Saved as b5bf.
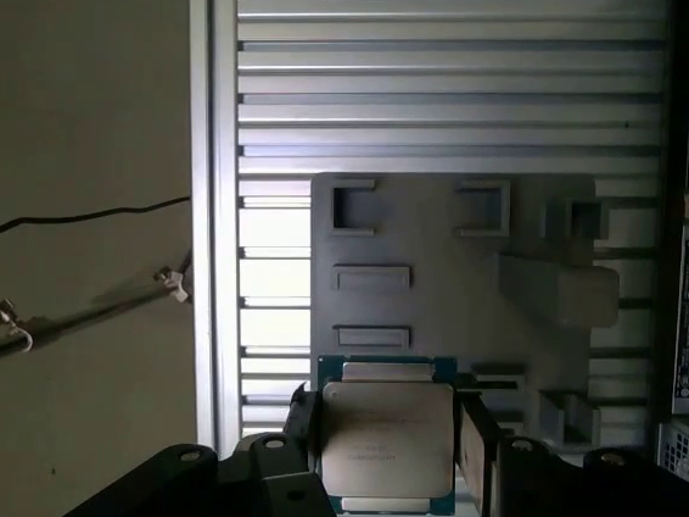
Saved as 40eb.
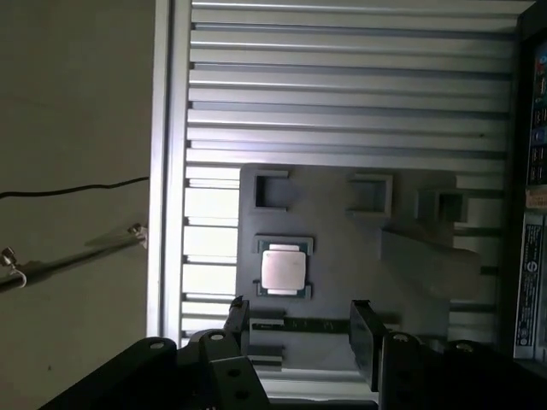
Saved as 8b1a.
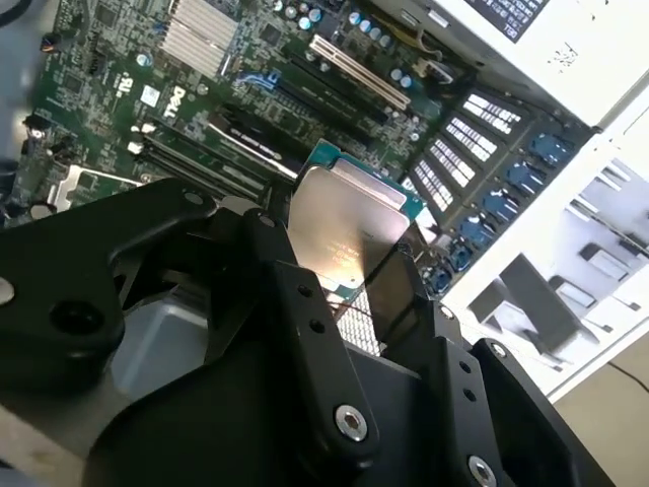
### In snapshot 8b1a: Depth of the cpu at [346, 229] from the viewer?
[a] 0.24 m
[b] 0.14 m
[b]

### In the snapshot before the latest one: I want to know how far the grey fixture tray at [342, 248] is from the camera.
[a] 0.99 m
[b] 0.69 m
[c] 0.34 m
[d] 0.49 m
[c]

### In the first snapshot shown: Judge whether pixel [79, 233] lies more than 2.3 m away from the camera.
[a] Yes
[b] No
[b]

